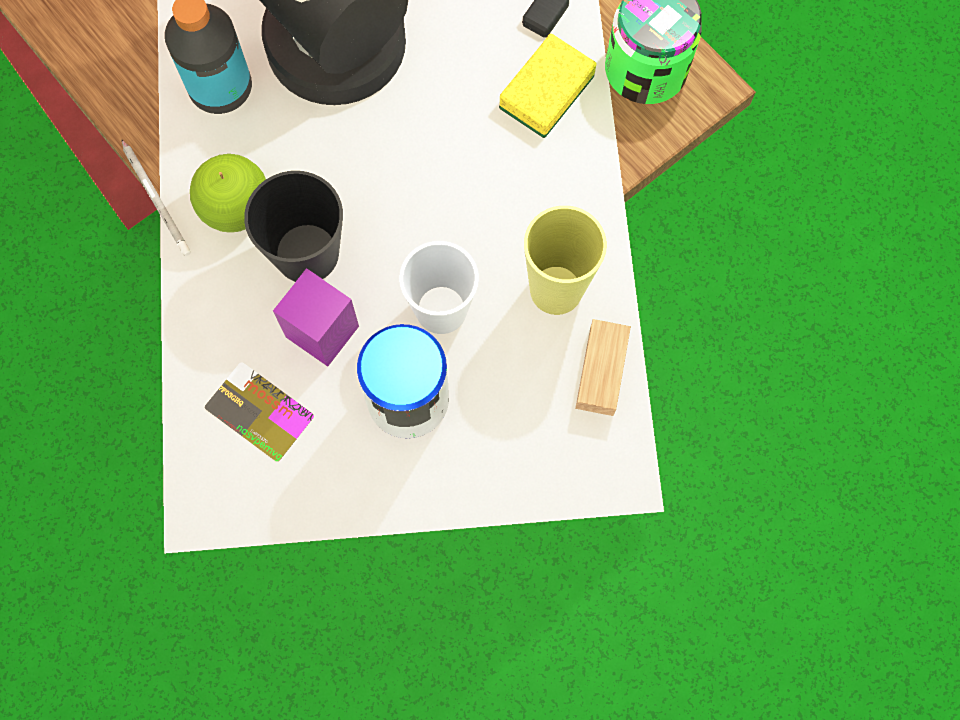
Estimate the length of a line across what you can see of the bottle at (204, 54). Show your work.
True size ≈ 6.1 cm
Edges: (175, 65), (239, 42)
Apparent size = √((239 - 175)² + (65 - 42)²) = 68 px
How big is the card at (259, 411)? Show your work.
True size ≈ 8.5 cm
Edges: (222, 384), (296, 438)
Apparent size = √((296 - 222)² + (438 - 384)²) = 92 px
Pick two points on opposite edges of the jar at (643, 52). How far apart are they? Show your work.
True size ≈ 8.1 cm
Edges: (607, 52), (694, 52)
Apparent size = 694 - 607 = 87 px
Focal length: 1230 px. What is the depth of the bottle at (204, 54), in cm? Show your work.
Depth = focal length × true size / apparent size = 1230 × 6.1 / 68 = 110.3 cm
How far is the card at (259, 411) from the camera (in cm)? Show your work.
Depth = focal length × true size / apparent size = 1230 × 8.5 / 92 = 113.6 cm
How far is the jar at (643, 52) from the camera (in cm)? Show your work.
Depth = focal length × true size / apparent size = 1230 × 8.1 / 87 = 114.5 cm
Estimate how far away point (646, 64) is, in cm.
111.8
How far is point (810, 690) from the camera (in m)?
1.948
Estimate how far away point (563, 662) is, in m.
1.958
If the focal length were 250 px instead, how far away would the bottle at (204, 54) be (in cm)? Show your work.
Depth = focal length × true size / apparent size = 250 × 6.1 / 68 = 22.4 cm
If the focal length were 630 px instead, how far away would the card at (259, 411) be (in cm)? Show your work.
Depth = focal length × true size / apparent size = 630 × 8.5 / 92 = 58.2 cm
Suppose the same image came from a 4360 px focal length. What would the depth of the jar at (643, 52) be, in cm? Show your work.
Depth = focal length × true size / apparent size = 4360 × 8.1 / 87 = 405.9 cm
